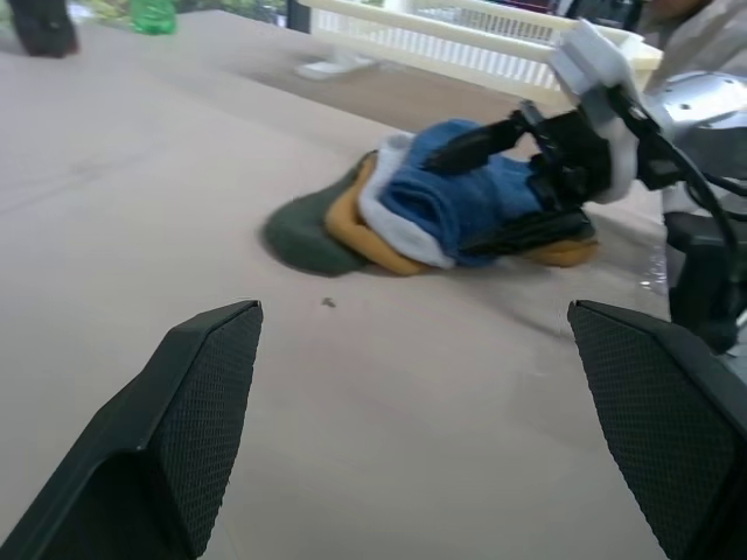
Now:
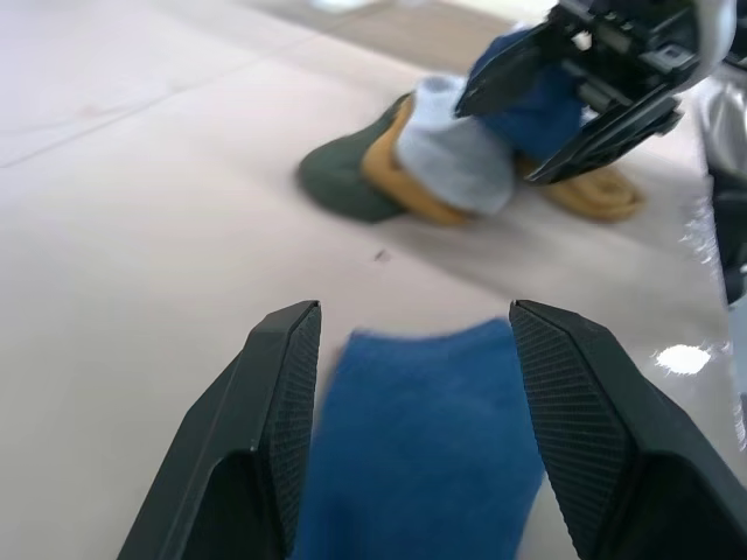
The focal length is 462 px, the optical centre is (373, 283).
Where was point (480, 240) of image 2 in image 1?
[438, 291]
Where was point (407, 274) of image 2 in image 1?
[363, 324]
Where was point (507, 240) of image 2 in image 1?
[464, 290]
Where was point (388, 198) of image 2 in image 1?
[350, 253]
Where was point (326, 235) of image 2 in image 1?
[287, 287]
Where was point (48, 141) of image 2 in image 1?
[29, 201]
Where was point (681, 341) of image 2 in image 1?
hidden
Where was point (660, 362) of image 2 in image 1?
hidden
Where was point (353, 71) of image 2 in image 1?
[328, 133]
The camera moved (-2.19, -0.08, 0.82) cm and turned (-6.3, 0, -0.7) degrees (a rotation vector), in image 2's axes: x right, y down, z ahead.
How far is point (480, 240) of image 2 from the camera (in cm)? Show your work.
In image 1: (438, 291)
Lens distortion: small
Without the rotation = (438, 291) rotated by (6.3, 0, 0.7) degrees = (438, 241)
Disparity in x = 438 - 480 = -42 px
Pixels from centre = 438 - 373 = 65 px
Depth = (focal length * move right - pixels from centre * move ahead) / disparity = (462 * (-2.19) - 65 * 0.82) / (-42) = (-1011.78 - 53.3) / (-42) = -1065.08 / (-42) = 25.4 cm
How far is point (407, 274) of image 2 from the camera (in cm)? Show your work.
In image 1: (363, 324)
Lens distortion: small
Without the rotation = (363, 324) rotated by (6.3, 0, 0.7) degrees = (363, 273)
Disparity in x = 363 - 407 = -44 px
Pixels from centre = 363 - 373 = -10 px
Depth = (focal length * move right - pixels from centre * move ahead) / disparity = (462 * (-2.19) - (-10) * 0.82) / (-44) = (-1011.78 - (-8.2)) / (-44) = -1003.58 / (-44) = 22.8 cm
